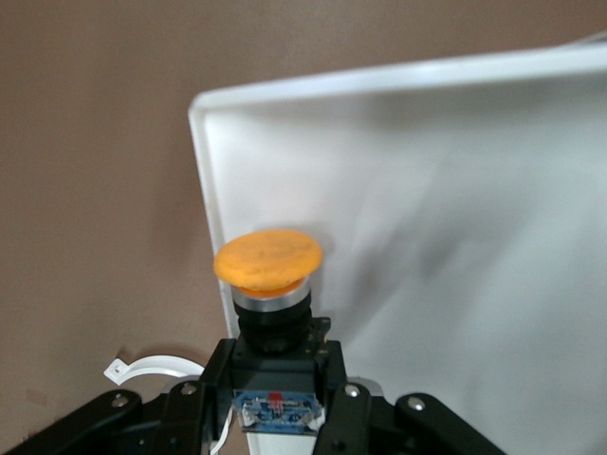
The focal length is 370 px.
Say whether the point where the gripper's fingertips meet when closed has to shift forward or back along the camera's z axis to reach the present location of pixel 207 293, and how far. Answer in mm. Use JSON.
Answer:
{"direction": "forward", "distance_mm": 253}

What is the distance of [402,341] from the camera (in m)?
0.156

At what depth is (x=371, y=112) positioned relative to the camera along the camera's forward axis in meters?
0.129

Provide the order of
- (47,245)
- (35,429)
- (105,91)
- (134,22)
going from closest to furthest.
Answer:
1. (134,22)
2. (105,91)
3. (47,245)
4. (35,429)

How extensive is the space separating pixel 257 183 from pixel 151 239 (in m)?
0.303

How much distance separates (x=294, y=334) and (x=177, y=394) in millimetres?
42

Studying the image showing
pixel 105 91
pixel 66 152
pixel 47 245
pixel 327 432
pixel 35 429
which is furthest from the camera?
pixel 35 429

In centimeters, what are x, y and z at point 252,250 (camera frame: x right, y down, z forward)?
(-1.7, 0.7, 11.8)

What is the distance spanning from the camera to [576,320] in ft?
0.471

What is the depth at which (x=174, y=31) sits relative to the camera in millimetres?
326

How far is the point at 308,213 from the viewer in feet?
0.455

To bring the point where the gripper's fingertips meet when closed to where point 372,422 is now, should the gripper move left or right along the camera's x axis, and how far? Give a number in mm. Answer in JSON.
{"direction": "right", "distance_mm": 30}

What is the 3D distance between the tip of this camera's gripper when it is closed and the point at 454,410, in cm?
8.3

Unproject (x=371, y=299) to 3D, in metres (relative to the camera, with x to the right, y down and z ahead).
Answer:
(0.027, 0.029, 0.150)

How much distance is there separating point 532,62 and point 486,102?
20 mm

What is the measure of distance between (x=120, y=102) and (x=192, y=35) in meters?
0.096

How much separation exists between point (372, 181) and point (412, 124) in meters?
0.024

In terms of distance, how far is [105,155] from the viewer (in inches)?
14.64

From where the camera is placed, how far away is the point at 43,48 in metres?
0.341

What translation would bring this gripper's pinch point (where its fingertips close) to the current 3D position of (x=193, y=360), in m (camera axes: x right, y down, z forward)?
(-0.127, 0.103, 0.288)

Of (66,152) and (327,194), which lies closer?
(327,194)

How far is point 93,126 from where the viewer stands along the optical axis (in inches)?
14.27

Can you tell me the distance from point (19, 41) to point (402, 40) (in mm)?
352

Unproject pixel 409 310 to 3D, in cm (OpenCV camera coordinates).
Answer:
(4.2, 3.3, 14.9)

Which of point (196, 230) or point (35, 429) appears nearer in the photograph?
point (196, 230)

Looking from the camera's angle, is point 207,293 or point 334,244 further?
point 207,293

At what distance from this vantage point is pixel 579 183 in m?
0.131
